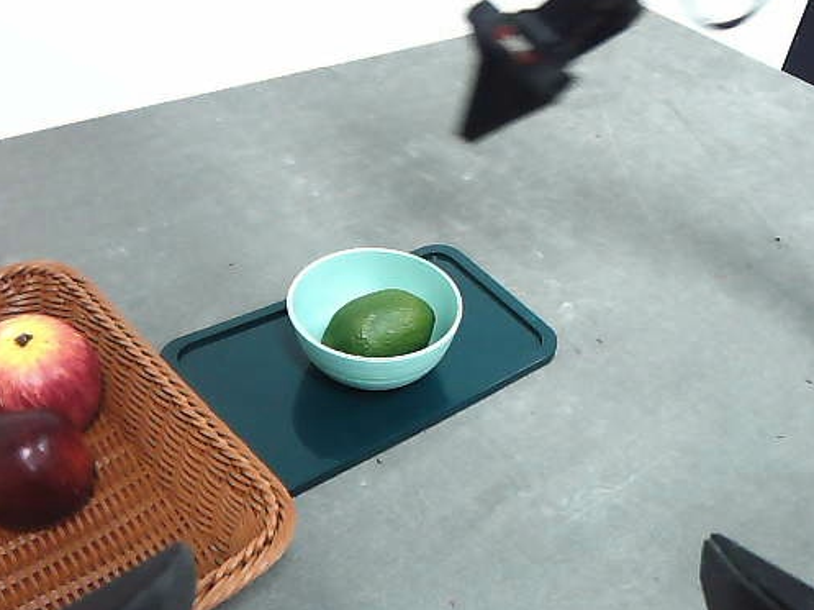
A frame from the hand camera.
* **camera-nearest of the red-orange fruit at (33, 366) and the avocado:** The red-orange fruit.
* **camera-nearest of the wicker basket and the dark tray:** The wicker basket.
* **camera-nearest of the dark maroon fruit at (23, 466) and the grey tabletop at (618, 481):** The dark maroon fruit.
